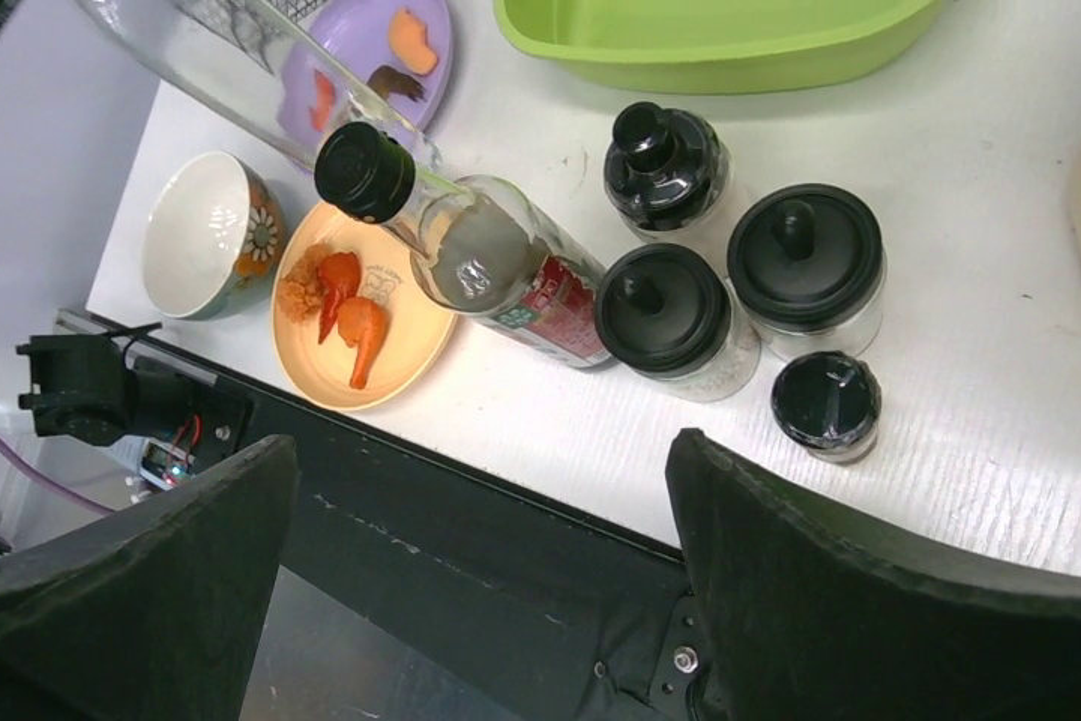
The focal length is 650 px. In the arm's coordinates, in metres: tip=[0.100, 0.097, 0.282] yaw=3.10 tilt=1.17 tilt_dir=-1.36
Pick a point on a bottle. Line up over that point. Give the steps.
Bottle: pixel (500, 263)
Spot straight below the gripper: (720, 482)
Error right in the picture ≈ -0.053 m
Error up in the picture ≈ 0.089 m
Picture right, in the arm's axes = (cos(yaw), sin(yaw)) = (cos(3.10), sin(3.10)) = (-0.999, 0.042)
Picture up, in the arm's axes = (-sin(yaw), cos(yaw)) = (-0.042, -0.999)
Move = error right · picture right + error up · picture up = -0.053 · (-0.999, 0.042) + 0.089 · (-0.042, -0.999) = (0.049, -0.091) m
Target = tip + move = (0.100, 0.097) + (0.049, -0.091) = (0.149, 0.006) m
Distance to move = √(0.049² + (-0.091)²) = 0.103 m
Already lined up (within 0.02 m)? 0.103 ≥ 0.02, so no
